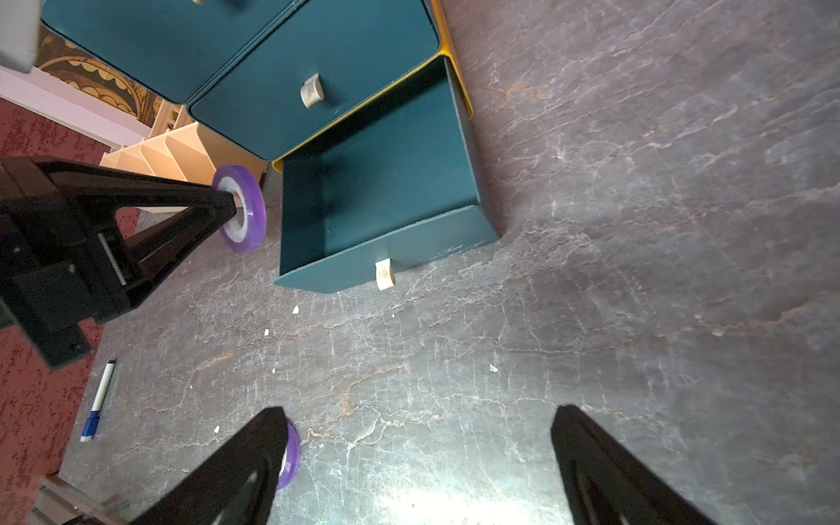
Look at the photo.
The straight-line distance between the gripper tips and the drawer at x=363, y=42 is 0.216 meters.
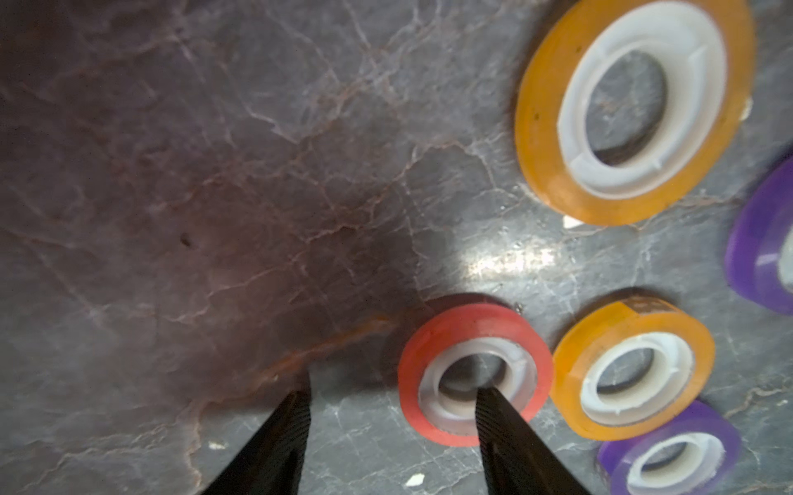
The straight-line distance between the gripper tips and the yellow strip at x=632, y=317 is 0.082 meters.
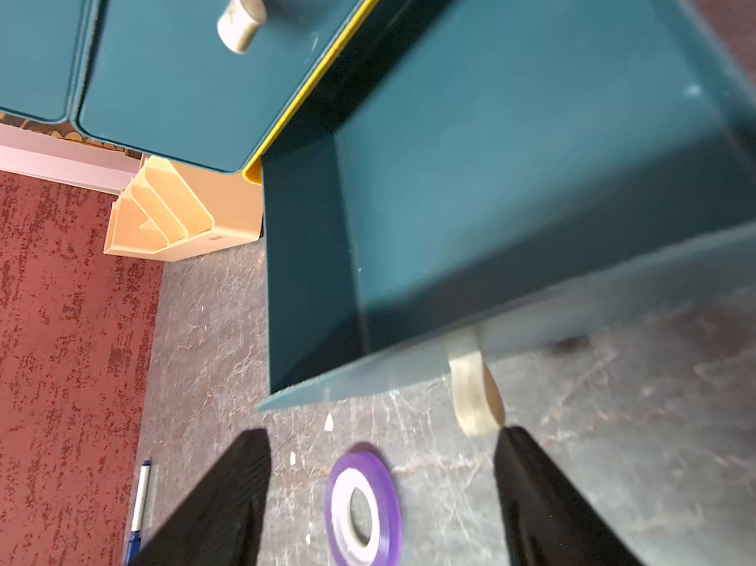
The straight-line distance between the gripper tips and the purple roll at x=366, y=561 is 0.138 meters.
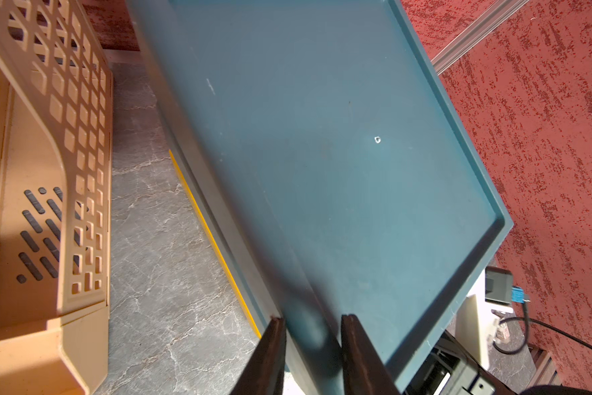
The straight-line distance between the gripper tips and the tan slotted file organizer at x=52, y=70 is 0.242 meters.
